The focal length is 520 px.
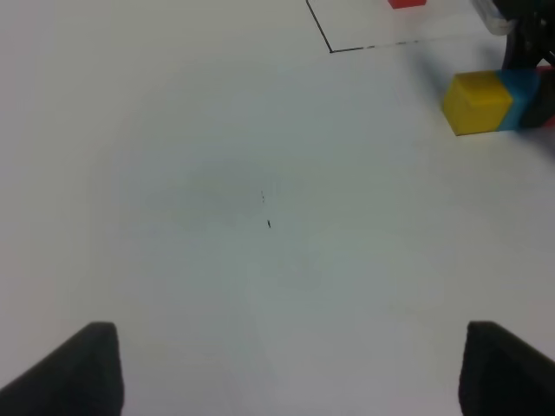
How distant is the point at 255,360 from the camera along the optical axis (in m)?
0.347

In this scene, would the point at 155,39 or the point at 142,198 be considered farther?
the point at 155,39

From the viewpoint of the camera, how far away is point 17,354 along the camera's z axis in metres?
0.341

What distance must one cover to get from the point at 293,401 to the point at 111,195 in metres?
0.211

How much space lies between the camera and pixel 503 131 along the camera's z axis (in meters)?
0.480

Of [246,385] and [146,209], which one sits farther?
[146,209]

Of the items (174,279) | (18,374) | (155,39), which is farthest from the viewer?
(155,39)

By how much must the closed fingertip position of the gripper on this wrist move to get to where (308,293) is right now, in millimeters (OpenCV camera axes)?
(15, 29, 253)

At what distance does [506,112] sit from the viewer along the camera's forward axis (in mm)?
456

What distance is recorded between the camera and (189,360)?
0.345m

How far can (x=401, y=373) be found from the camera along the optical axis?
348 mm

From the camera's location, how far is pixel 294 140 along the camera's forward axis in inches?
18.12

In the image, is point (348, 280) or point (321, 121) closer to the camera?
point (348, 280)

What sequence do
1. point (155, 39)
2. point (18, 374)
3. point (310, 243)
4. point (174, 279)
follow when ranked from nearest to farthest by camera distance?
point (18, 374) < point (174, 279) < point (310, 243) < point (155, 39)

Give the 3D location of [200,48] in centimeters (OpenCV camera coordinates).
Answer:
(-8.1, -16.1, 52.3)

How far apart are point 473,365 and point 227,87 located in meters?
0.417

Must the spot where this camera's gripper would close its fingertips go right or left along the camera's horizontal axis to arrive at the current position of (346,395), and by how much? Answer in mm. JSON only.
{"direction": "right", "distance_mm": 38}

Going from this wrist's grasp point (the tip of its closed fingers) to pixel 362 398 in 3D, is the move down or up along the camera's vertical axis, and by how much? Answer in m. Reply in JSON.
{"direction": "down", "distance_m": 0.089}

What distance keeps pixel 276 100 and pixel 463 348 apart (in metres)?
0.267

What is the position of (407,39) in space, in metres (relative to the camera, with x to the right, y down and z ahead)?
(0.130, -0.179, 0.551)

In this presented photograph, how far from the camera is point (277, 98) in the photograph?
0.490 m

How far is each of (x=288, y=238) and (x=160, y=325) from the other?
113 millimetres

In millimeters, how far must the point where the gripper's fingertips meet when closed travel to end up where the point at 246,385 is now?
230

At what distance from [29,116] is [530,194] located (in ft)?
1.410

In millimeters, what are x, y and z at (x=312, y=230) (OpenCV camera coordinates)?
(24, 15, 408)

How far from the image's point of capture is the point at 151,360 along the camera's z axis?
34.3 centimetres

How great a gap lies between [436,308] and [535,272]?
0.282 feet
